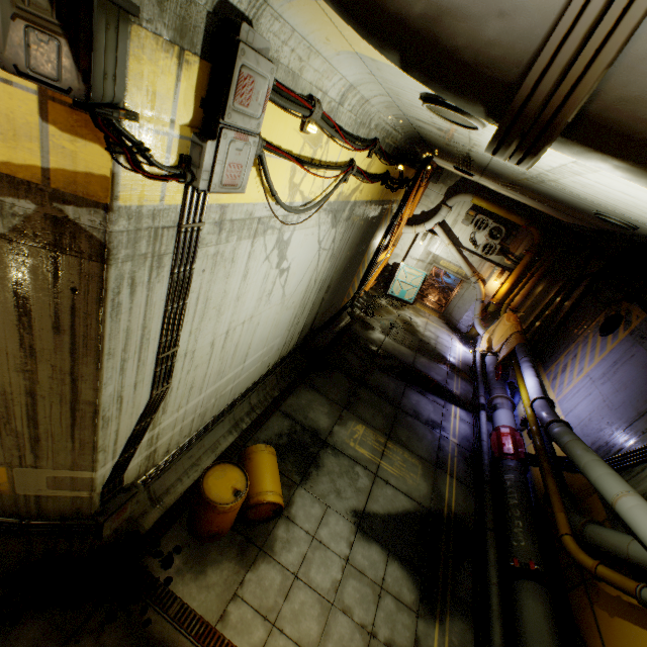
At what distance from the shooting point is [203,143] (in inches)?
102

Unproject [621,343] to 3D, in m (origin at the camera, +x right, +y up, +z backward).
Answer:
(8.84, -0.59, -9.61)

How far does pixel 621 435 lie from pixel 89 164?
11099 millimetres

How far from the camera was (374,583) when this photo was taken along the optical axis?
6.02m

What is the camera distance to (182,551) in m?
5.32

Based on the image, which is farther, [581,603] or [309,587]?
[581,603]

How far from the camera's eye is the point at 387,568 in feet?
20.8

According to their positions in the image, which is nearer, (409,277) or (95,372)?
(95,372)

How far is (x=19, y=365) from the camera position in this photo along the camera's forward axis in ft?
9.66

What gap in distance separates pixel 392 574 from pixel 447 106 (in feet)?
25.4

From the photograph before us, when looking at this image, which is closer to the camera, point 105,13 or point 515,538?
point 105,13

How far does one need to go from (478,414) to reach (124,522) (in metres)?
11.1

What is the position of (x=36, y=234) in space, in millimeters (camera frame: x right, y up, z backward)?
(-2099, 655, -2369)

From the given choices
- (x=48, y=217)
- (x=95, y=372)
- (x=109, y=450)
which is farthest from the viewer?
(x=109, y=450)

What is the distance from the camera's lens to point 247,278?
475cm

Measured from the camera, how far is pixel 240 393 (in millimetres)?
7297

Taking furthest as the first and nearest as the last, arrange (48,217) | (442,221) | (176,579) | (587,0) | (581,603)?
1. (442,221)
2. (581,603)
3. (176,579)
4. (48,217)
5. (587,0)

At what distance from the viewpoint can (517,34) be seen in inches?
29.7

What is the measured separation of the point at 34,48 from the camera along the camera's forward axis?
1.59 metres

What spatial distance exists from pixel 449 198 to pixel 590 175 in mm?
13940

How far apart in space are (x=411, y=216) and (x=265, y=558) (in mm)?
17281

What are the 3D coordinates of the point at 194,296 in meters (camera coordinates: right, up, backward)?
(-1.52, 0.32, -3.83)

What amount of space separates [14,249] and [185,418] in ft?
12.0
